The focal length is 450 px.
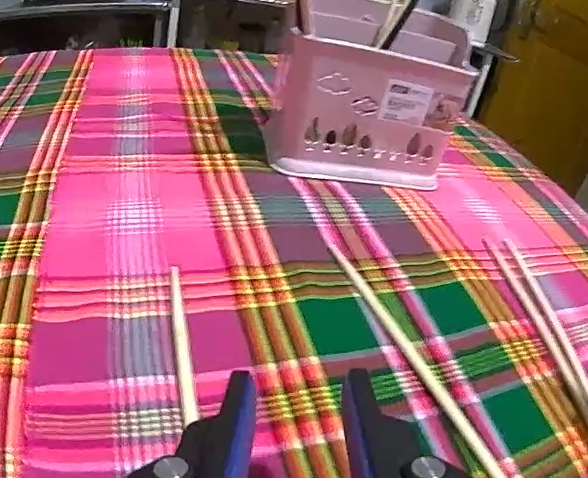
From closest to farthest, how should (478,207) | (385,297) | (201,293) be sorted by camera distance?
(201,293)
(385,297)
(478,207)

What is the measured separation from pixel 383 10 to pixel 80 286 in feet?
1.076

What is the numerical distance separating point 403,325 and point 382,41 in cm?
21.6

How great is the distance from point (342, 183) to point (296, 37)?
0.120 metres

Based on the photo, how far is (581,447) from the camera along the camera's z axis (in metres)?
0.181

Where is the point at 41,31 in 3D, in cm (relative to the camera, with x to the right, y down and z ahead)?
(-74.0, -62.6, 105.8)

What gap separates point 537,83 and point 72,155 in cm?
169.5

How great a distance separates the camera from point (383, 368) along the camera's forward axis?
20.7 centimetres

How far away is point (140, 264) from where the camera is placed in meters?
0.233

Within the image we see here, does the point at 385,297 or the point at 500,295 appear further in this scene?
the point at 500,295

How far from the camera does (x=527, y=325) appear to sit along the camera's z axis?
0.252 m

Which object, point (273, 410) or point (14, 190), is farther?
point (14, 190)

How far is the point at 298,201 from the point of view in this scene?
307mm

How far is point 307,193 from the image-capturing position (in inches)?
12.54

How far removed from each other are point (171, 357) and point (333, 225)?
146 millimetres

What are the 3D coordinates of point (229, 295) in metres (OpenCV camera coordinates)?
(-0.033, 0.029, 0.227)

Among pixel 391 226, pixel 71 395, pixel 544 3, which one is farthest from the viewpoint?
pixel 544 3

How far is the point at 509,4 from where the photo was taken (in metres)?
1.190

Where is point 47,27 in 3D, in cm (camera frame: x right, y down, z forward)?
(-72.1, -63.6, 105.7)

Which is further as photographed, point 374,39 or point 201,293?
point 374,39

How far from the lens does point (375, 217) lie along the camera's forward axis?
312mm

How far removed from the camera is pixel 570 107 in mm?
1585

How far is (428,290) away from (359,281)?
0.046 m
